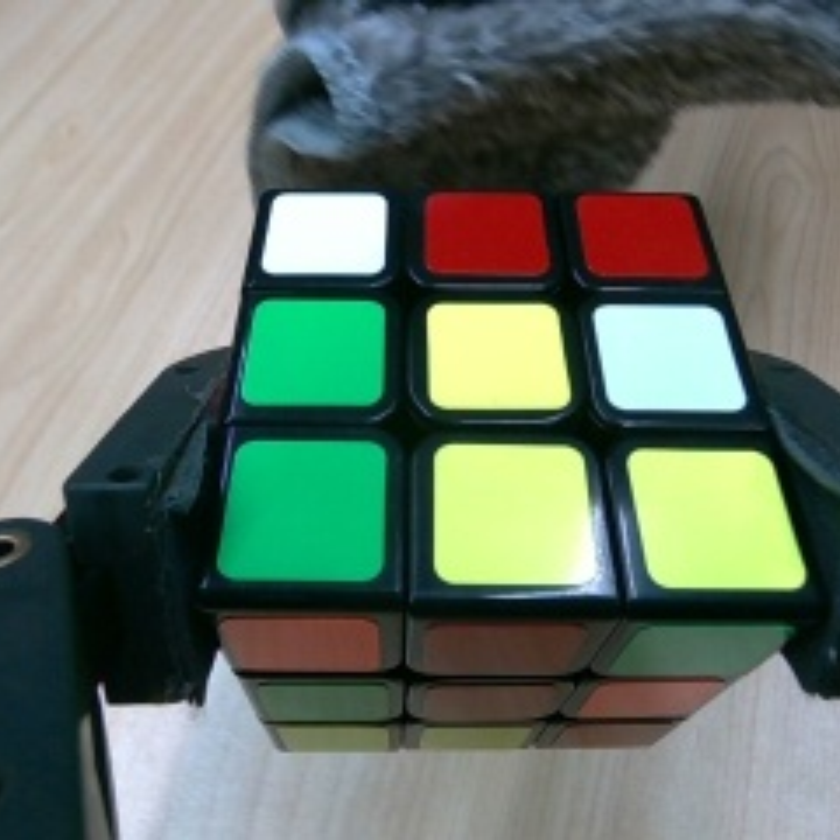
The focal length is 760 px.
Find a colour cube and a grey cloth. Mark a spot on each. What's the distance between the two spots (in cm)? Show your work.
Colour cube: at (512, 572), depth ≈ 6.8 cm
Grey cloth: at (565, 68), depth ≈ 15.2 cm
Difference in the image plane ≈ 8.7 cm
Depth difference = 15.2 - 6.8 = 8.4 cm
Distance = sqrt(difference in the image plane^2 + depth difference^2) = sqrt(8.7^2 + 8.4^2) = 12.1 cm
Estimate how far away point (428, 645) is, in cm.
7.3
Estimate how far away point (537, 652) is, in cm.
7.5
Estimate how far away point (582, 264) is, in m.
0.089
